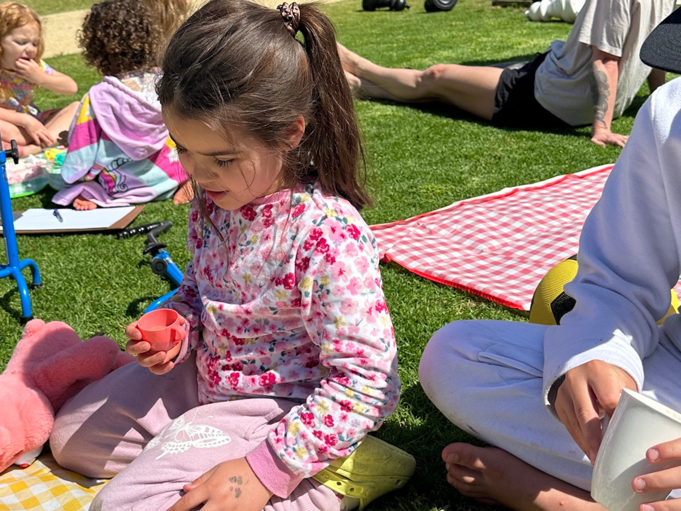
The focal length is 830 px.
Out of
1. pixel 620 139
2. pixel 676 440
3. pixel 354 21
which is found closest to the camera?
pixel 676 440

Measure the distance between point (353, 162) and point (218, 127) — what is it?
1.27 feet

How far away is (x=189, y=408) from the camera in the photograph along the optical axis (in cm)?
233

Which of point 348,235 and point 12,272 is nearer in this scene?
point 348,235

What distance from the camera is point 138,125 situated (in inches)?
189

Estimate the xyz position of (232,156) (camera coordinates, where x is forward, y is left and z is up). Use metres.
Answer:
(1.90, 0.25, 0.23)

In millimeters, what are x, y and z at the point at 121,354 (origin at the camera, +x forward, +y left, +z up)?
(2654, 708, -321)

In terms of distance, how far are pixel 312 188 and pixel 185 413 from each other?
26.7 inches

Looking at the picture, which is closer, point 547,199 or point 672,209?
point 672,209

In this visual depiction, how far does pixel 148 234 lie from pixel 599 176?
2.56m

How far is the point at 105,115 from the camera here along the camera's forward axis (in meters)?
4.77

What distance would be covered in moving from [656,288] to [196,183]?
1.15 meters

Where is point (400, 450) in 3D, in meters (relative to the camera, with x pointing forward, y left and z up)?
(2.15, -0.15, -0.50)

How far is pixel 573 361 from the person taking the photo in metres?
1.81

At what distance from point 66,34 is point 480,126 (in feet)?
32.6

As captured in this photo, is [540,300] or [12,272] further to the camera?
[12,272]

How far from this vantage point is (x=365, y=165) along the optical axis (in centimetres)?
214

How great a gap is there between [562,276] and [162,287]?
1.74 metres

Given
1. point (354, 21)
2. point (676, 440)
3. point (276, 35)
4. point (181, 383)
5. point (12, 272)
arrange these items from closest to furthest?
1. point (676, 440)
2. point (276, 35)
3. point (181, 383)
4. point (12, 272)
5. point (354, 21)

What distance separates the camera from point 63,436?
2338 millimetres

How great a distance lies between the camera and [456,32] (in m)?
11.3

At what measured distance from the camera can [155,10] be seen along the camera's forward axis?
4970 mm

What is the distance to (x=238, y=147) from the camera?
1.89 m
